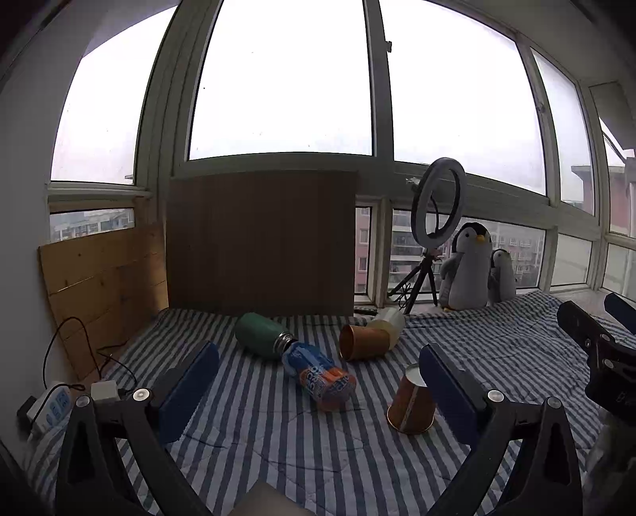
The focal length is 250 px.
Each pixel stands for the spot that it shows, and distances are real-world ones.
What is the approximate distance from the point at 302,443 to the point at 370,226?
64.1cm

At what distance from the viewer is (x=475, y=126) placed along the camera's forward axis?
0.674 m

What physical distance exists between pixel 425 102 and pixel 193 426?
1.053 meters

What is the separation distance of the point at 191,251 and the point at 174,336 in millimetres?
251

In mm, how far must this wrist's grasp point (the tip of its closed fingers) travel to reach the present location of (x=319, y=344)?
397

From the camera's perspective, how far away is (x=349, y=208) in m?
0.643

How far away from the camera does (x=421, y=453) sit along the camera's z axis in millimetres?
226

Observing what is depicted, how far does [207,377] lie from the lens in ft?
0.309

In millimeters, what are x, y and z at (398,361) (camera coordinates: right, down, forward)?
(158, 183, 444)

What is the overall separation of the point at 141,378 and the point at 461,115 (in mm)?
1206

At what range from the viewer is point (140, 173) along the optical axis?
57.8cm

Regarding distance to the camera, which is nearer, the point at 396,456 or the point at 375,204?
the point at 396,456

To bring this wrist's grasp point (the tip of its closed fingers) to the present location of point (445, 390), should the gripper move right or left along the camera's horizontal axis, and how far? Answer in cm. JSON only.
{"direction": "right", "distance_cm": 5.2}

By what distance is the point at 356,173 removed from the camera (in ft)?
2.090

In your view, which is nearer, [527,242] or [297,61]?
[297,61]

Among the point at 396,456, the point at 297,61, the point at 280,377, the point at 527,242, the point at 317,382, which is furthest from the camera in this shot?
the point at 527,242

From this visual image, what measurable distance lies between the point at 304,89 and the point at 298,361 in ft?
2.475

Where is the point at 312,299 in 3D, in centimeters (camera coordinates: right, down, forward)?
(-1.7, 8.1, 65.5)

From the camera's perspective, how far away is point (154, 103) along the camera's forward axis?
1.729 feet

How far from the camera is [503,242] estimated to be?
30.87 inches

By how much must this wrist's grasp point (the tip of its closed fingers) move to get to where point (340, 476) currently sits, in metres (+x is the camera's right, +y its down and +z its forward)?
(0.025, 0.203, 0.076)

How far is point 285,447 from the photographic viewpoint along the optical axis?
24.9 centimetres

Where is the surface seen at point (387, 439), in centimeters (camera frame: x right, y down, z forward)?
(9.2, 22.7, 26.0)

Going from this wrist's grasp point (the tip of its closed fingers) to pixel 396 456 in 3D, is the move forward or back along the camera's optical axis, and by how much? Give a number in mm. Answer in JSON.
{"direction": "forward", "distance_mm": 98}

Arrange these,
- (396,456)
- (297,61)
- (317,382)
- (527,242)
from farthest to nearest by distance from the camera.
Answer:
(527,242)
(297,61)
(317,382)
(396,456)

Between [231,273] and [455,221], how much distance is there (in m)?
0.664

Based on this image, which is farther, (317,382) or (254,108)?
(254,108)
